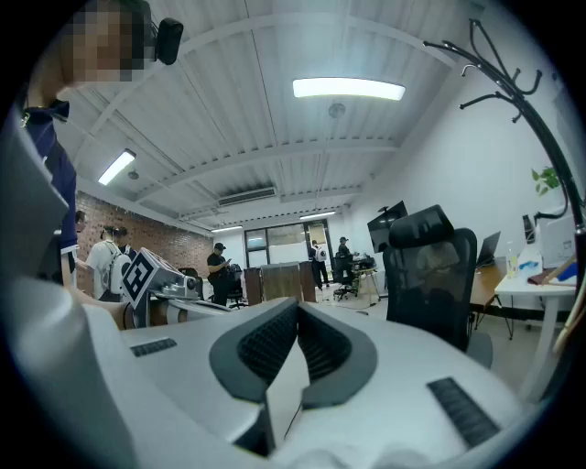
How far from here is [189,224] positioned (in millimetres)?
3483

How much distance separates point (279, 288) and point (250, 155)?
89.28 inches

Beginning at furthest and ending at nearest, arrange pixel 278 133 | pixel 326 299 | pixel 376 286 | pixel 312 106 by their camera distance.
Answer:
pixel 326 299
pixel 376 286
pixel 278 133
pixel 312 106

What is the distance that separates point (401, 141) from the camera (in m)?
1.731

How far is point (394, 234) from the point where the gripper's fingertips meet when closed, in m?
0.785

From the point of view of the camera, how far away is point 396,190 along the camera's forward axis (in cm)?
219.1

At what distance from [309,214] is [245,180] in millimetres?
2224

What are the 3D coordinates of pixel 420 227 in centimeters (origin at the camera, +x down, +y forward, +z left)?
(-2.8, 54.0, -61.8)

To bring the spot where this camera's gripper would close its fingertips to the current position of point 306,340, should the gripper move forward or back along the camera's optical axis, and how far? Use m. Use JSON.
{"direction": "back", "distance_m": 0.019}

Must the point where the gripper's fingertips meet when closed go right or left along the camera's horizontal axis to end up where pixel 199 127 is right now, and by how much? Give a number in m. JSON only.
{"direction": "left", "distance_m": 1.226}

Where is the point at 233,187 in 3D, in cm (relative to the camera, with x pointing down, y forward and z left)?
(-100.5, 278.4, 135.1)

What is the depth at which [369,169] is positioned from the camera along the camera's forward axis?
9.036 feet

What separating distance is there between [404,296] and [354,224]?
3962mm

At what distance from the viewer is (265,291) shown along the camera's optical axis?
224.9cm

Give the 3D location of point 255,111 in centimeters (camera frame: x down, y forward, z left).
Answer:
(-146.8, 130.7, 46.9)

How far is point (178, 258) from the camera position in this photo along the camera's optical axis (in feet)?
10.437

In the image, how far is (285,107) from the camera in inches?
51.98

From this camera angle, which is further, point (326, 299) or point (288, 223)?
point (288, 223)

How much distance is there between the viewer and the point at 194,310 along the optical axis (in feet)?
0.436

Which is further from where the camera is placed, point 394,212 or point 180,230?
point 180,230

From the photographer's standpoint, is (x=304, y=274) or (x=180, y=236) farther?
(x=180, y=236)

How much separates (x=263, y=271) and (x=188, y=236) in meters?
3.068

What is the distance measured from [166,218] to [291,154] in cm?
348.9

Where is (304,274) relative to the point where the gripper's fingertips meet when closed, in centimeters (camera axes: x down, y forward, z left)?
(72.9, 245.3, -18.8)

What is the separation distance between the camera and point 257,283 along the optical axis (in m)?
2.264

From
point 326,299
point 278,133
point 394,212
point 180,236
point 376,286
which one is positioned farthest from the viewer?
point 180,236

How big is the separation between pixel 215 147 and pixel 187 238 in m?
3.185
